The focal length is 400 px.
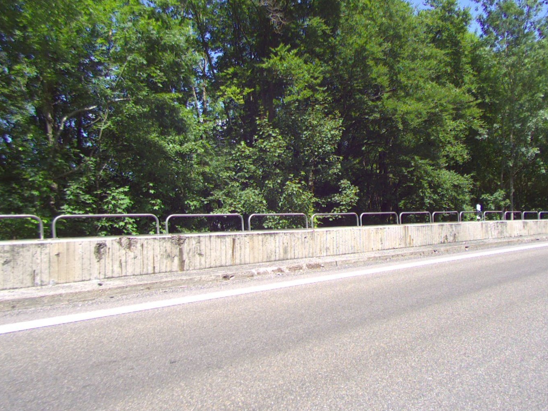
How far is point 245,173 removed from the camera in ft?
59.3

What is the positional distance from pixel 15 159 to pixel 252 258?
825cm

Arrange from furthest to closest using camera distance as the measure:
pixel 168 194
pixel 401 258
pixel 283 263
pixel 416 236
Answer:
pixel 168 194 → pixel 416 236 → pixel 401 258 → pixel 283 263

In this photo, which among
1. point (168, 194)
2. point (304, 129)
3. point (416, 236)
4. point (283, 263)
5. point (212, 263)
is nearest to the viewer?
point (212, 263)

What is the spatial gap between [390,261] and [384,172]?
1949 cm

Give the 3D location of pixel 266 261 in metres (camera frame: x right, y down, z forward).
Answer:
(-0.17, 1.22, 9.16)

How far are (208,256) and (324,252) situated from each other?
3.53m

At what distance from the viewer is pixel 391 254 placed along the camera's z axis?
442 inches

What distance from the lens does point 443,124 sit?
989 inches

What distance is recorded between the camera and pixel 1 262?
6.00m

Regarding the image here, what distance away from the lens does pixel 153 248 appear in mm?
7590

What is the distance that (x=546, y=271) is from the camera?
9.26m

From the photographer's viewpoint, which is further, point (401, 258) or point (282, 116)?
point (282, 116)

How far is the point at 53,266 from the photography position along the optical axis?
6.47 m

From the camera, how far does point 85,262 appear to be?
680cm

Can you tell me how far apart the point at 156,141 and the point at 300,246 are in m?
8.02

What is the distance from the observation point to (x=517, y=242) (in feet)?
52.5

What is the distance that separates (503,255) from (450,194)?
1808 cm

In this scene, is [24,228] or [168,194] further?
[168,194]

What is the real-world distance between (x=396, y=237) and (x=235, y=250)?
6023 millimetres

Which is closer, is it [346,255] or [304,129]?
[346,255]

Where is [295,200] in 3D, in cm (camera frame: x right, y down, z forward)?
(86, -19, 1592)

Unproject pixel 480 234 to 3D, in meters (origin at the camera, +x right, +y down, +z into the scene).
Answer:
(8.14, 1.11, 16.13)
